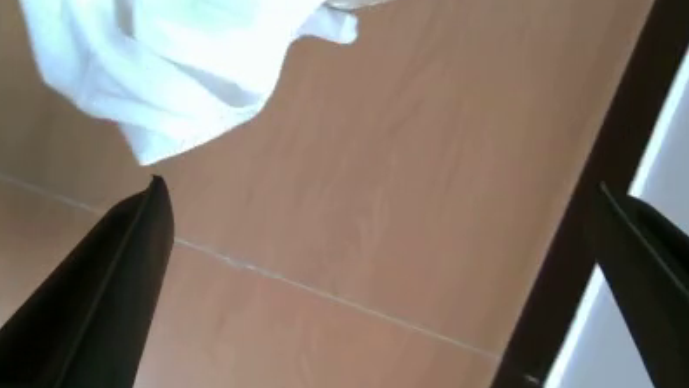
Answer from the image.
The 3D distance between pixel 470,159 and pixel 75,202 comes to 0.467 meters.
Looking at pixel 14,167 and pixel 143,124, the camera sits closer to pixel 143,124.
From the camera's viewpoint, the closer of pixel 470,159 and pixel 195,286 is pixel 195,286.
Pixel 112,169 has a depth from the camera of 0.586 meters.
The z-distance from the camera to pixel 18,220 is 0.559 meters.
